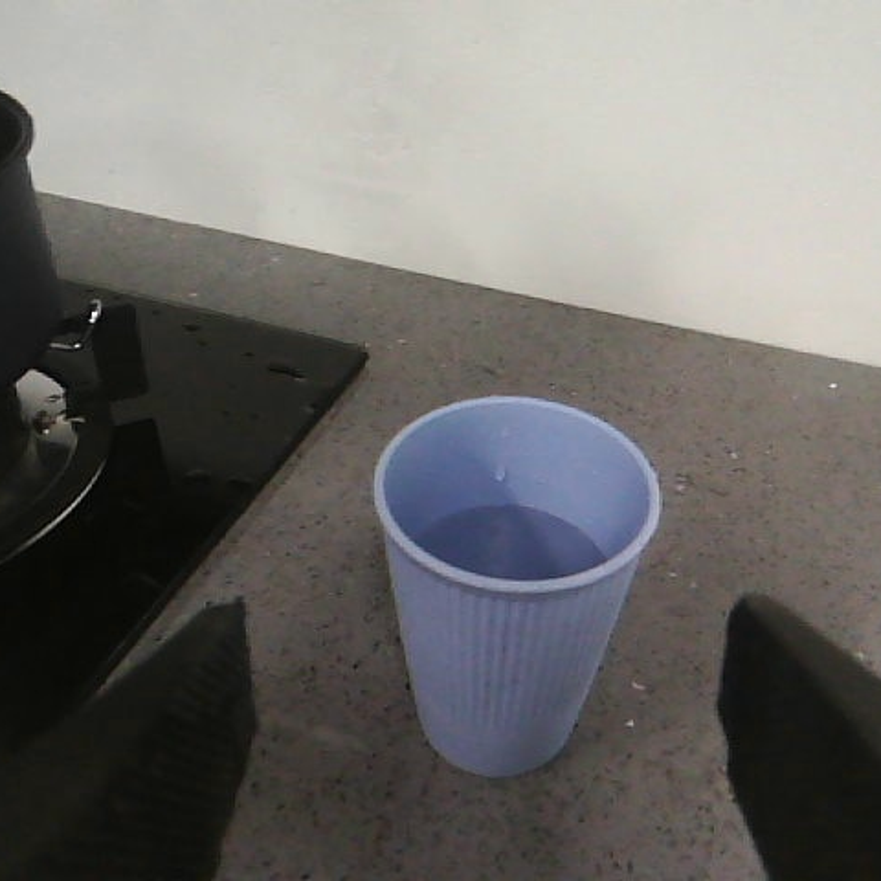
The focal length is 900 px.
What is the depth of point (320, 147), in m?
0.54
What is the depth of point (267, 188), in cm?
56.8
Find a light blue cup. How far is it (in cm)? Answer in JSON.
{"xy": [509, 610], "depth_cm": 23.3}
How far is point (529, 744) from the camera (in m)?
0.29
